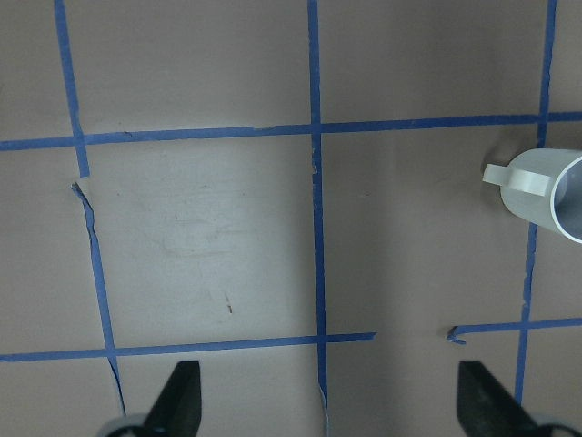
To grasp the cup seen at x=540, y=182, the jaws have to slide right.
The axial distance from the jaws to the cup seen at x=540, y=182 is 220 millimeters.
